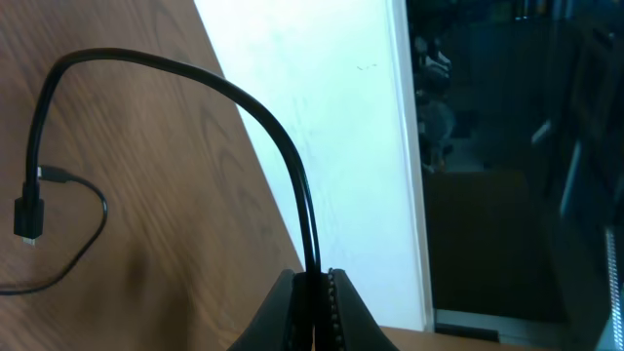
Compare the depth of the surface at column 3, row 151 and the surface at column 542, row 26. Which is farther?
The surface at column 542, row 26 is deeper.
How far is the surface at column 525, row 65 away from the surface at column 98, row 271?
Just about 76 inches.
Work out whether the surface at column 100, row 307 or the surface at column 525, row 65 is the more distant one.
The surface at column 525, row 65 is further away.
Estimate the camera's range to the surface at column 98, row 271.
About 17 inches from the camera.
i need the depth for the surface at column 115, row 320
Looks like 18 inches.
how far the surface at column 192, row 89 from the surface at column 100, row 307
It's about 15 inches.
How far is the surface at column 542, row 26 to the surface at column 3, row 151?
Around 77 inches.
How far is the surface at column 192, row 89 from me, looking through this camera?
Approximately 23 inches.
